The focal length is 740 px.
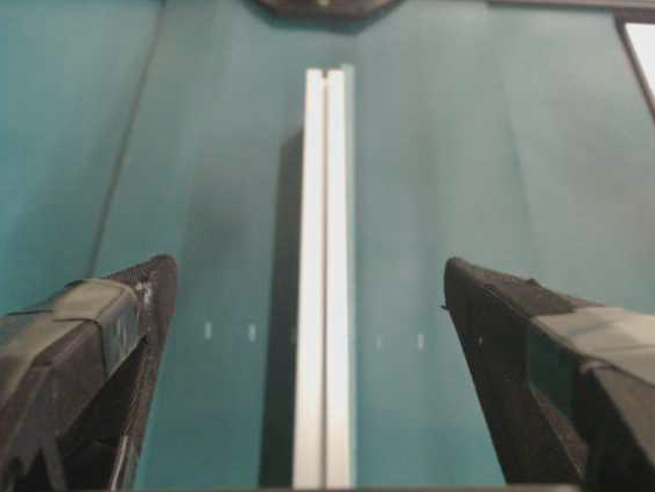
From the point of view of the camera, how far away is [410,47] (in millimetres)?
626

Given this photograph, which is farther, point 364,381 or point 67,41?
point 67,41

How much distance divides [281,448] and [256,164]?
0.696 ft

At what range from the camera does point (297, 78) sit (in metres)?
0.598

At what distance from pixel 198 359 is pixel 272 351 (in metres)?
0.046

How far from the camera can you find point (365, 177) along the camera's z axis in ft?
1.817

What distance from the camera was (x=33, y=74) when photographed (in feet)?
1.934

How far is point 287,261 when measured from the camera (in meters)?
0.509

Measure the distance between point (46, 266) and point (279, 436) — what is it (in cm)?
19.8

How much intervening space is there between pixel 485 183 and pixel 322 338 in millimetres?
187

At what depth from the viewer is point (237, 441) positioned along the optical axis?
1.440ft

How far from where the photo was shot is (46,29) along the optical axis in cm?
61.2

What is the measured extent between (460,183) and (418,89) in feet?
0.315

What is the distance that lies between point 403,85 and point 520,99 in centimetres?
10.1

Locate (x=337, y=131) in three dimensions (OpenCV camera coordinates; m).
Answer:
(0.007, -0.084, 0.544)

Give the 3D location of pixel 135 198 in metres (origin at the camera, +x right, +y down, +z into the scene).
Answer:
(-0.136, -0.033, 0.525)

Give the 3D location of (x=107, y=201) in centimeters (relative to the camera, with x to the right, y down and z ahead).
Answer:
(-15.8, -3.2, 53.2)

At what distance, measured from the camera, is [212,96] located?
580mm

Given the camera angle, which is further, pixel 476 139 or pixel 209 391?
pixel 476 139

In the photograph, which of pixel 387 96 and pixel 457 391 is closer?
pixel 457 391

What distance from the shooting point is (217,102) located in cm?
57.7
